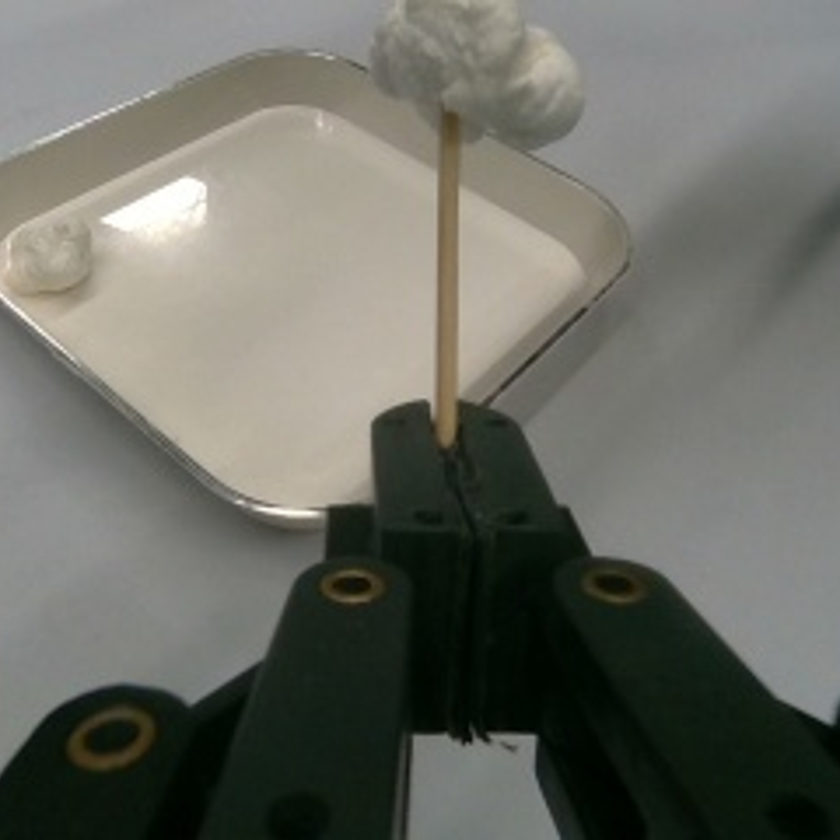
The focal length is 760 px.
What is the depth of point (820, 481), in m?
0.193
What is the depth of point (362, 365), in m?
0.200
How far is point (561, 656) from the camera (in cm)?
6.9
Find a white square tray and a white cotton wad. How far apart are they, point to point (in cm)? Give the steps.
White square tray: at (243, 323), depth ≈ 20.5 cm
White cotton wad: at (54, 243), depth ≈ 19.5 cm
Offset across the image ≈ 5.1 cm
Depth offset = 20.5 - 19.5 = 1.0 cm
Total distance = √(offset across the image² + depth offset²) = √(5.1² + 1.0²) = 5.2 cm
